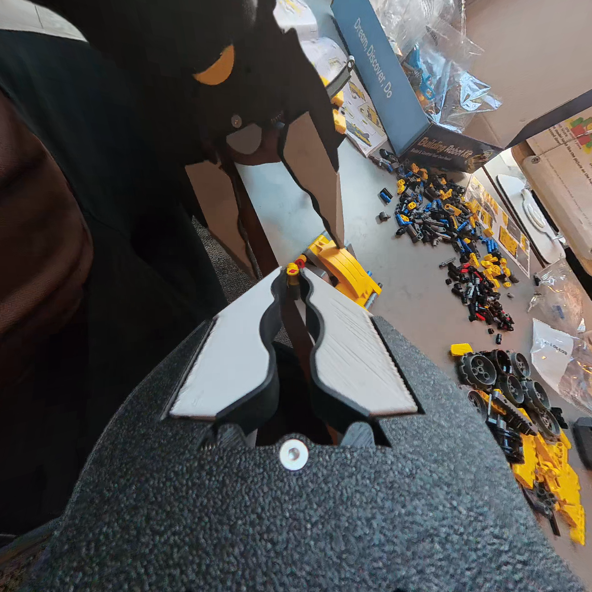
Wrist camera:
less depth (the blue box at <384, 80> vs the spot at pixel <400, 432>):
The spot at pixel <400, 432>.
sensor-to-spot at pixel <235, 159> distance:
19.1 cm.
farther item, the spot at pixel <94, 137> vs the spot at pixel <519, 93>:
The spot at pixel <519, 93>.
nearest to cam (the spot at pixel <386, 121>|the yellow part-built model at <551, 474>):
The yellow part-built model at <551, 474>.
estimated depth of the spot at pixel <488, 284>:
36.1 cm.
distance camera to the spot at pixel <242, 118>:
13.8 cm.
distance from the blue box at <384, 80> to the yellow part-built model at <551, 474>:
52.6 cm.
